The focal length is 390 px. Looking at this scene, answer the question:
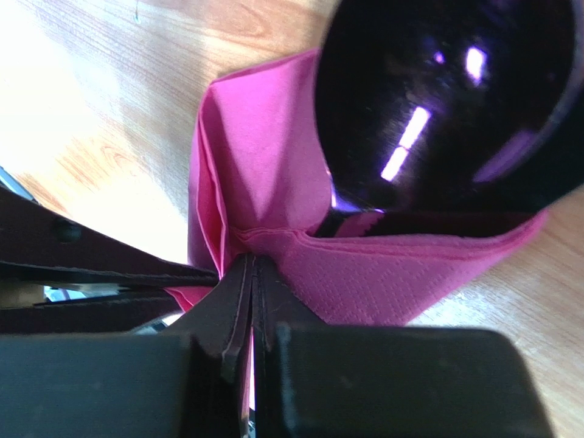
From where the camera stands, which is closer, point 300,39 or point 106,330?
point 300,39

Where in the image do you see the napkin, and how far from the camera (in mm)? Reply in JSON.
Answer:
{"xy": [398, 274], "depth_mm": 100}

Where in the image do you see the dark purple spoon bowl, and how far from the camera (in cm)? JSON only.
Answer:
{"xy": [444, 101], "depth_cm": 7.4}

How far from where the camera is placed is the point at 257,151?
0.367 feet

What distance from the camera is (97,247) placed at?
116mm

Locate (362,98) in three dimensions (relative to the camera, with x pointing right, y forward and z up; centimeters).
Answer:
(1.4, 8.3, 2.5)

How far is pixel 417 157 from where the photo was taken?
0.274ft

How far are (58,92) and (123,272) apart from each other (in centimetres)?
12.3

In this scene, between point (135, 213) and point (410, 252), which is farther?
point (135, 213)

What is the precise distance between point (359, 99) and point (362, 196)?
0.080 feet

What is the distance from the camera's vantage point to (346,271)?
11.0 cm

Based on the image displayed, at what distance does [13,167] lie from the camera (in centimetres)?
36.0

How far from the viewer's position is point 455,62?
0.069m

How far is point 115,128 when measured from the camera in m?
0.169

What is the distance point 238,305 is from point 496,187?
0.197 feet

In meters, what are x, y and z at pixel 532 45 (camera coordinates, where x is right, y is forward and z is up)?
(0.036, 0.063, 0.026)

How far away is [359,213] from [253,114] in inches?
1.51

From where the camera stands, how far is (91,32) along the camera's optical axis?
136 mm
